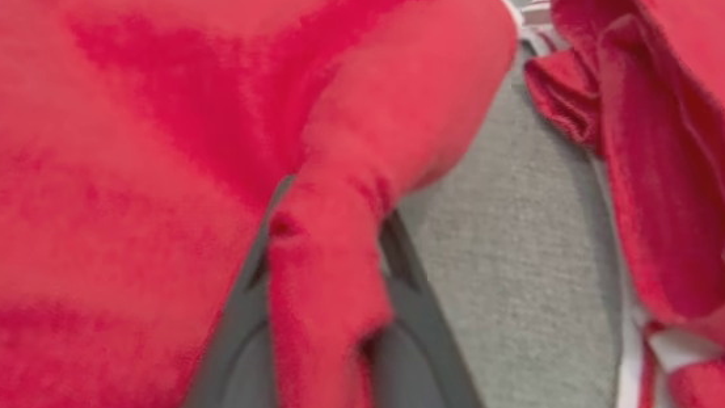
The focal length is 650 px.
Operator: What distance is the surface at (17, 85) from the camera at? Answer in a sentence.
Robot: From the lens, the surface at (17, 85) is about 13.3 cm away.
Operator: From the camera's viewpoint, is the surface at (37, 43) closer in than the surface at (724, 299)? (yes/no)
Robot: No
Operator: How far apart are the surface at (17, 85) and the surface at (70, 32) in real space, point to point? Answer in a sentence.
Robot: The vector from the surface at (17, 85) to the surface at (70, 32) has a length of 2.2 cm.
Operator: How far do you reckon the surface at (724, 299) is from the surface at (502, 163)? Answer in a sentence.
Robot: The straight-line distance between the surface at (724, 299) and the surface at (502, 163) is 6.2 cm.
